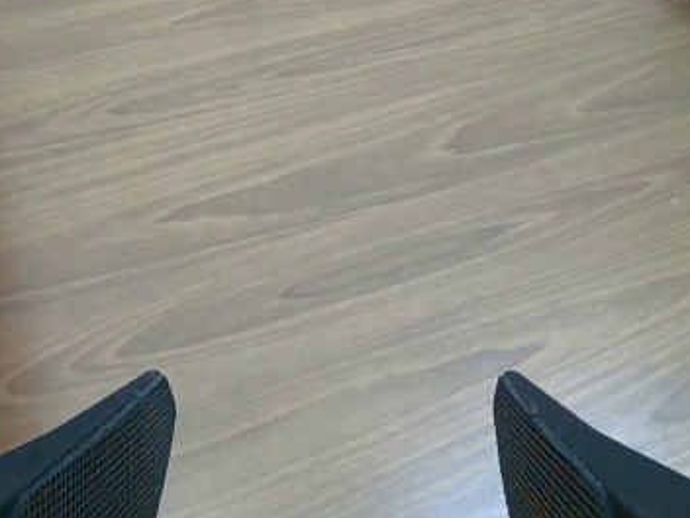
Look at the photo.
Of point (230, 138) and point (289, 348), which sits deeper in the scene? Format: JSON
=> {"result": "point (230, 138)"}
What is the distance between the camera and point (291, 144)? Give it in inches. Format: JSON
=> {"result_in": 19.8}
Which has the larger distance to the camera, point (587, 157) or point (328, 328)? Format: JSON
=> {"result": "point (587, 157)"}
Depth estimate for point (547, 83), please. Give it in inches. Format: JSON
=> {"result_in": 21.9}
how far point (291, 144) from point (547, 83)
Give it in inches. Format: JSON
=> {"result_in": 7.7}
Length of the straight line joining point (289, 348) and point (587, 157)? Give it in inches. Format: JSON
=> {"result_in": 9.7}
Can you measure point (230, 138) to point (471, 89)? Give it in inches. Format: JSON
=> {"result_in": 6.9}
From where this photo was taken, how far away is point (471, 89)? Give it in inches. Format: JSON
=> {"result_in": 21.5}
